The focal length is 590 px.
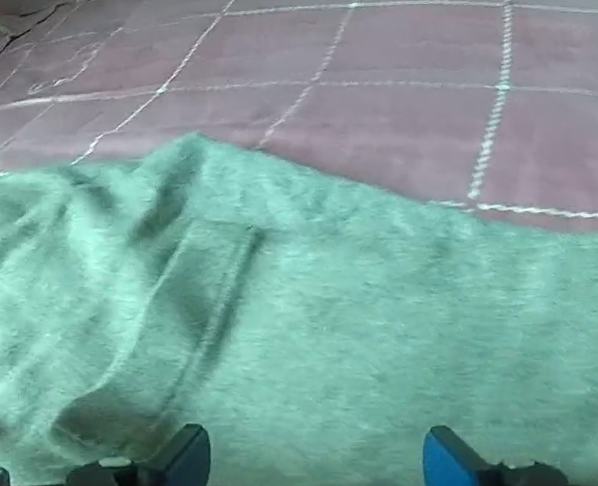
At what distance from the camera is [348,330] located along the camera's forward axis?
0.255 m

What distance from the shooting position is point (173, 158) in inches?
14.72

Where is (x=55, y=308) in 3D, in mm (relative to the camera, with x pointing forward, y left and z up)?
(301, 133, -34)

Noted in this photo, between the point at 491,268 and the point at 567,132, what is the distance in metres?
0.147

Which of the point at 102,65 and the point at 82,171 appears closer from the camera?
the point at 82,171

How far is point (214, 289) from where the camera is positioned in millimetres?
289

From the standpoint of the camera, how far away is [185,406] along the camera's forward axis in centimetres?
23.5

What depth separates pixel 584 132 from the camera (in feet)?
1.134

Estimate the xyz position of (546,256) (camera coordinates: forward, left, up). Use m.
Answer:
(0.259, -0.116, -0.005)

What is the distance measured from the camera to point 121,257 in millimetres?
319

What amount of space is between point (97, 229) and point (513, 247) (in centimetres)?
23.3

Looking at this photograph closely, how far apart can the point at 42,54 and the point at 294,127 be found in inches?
19.04

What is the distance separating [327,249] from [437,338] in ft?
0.266

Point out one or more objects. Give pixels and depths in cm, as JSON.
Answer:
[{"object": "pink bedspread", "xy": [570, 80], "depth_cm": 39.4}]

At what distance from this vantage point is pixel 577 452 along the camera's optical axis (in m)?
0.184

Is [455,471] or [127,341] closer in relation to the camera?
[455,471]

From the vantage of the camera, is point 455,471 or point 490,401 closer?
point 455,471

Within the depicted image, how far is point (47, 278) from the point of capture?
12.62 inches
